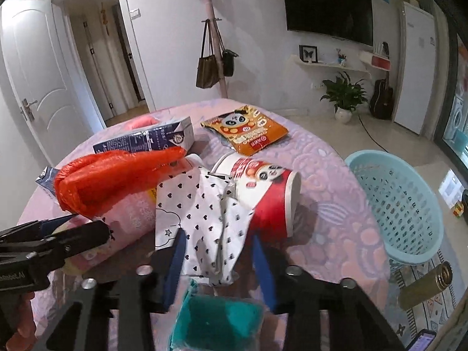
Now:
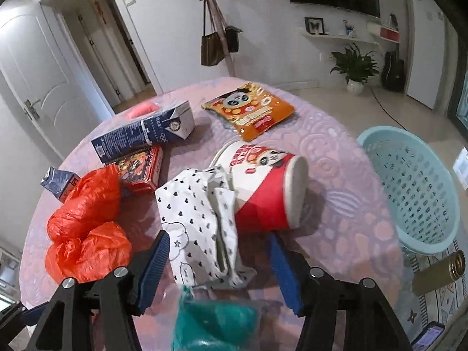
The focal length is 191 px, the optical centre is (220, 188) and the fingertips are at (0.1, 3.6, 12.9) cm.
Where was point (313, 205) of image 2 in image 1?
[304, 215]
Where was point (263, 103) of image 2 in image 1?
[259, 124]
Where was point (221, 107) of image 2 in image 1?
[219, 126]
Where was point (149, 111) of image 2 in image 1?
[149, 124]
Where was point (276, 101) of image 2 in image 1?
[271, 123]
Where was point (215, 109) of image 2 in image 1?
[214, 128]
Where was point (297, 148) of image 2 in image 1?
[290, 165]
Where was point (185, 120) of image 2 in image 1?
[188, 135]
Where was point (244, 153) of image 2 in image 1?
[242, 167]
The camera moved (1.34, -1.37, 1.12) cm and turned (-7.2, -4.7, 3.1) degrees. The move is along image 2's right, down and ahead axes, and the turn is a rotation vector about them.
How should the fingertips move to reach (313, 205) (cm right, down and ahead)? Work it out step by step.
In image 1: (304, 215)
Lens distortion: too large to triangulate
Depth by eye ≈ 14.1 cm
Right of the camera ≈ 7.5 cm
Down from the camera ≈ 1.3 cm
Offset = (right, down, depth) − fingertips = (7.5, 1.3, 14.1) − (0.1, 3.6, 12.9) = (7.4, -2.3, 1.2) cm
Between the fingers? no
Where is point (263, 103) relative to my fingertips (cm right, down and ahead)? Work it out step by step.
In image 1: (259, 124)
Lens distortion: too large to triangulate
Depth by eye ≈ 21.9 cm
Right of the camera ≈ 5.5 cm
Down from the camera ≈ -10.7 cm
Offset = (right, down, depth) − fingertips = (5.5, -10.7, 21.9) − (0.1, 3.6, 12.9) = (5.4, -14.3, 9.0) cm
Between the fingers? no
